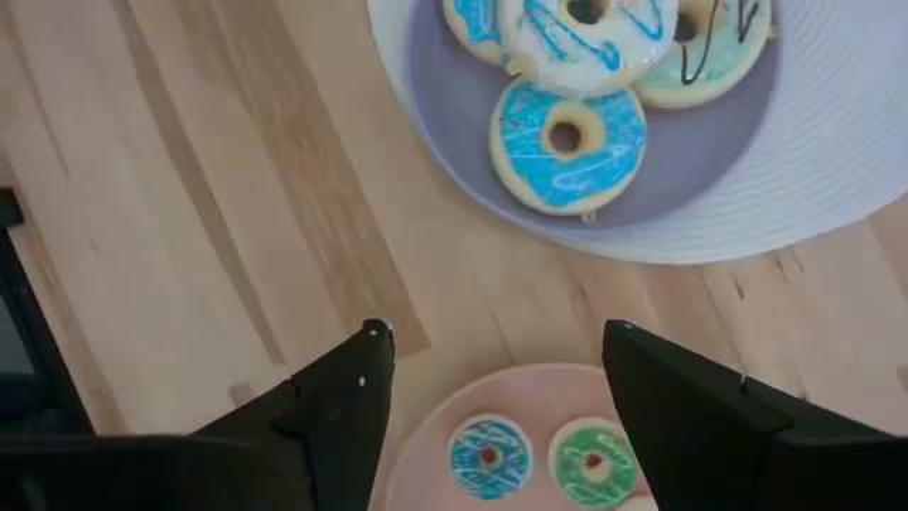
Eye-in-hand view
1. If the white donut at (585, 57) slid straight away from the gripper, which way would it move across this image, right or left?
right
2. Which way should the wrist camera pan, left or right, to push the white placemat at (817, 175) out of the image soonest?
left
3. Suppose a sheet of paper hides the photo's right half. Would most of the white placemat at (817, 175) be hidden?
yes
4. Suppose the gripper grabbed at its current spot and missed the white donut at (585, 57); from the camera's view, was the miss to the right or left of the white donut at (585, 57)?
left
